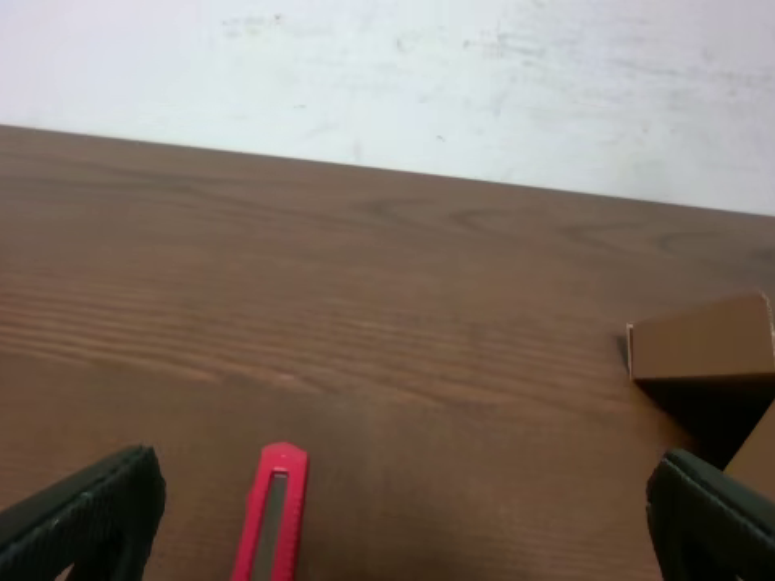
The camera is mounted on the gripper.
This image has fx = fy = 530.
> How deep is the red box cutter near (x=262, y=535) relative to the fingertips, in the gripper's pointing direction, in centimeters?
About 9.2cm.
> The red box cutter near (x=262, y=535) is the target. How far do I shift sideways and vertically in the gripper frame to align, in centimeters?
To line the gripper up with the red box cutter near (x=262, y=535) in its own frame, it should move 6.2cm left and 13.0cm down.
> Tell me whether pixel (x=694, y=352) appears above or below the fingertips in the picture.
In the picture, pixel (x=694, y=352) is above the fingertips.
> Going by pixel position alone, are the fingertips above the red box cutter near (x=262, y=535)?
Yes.
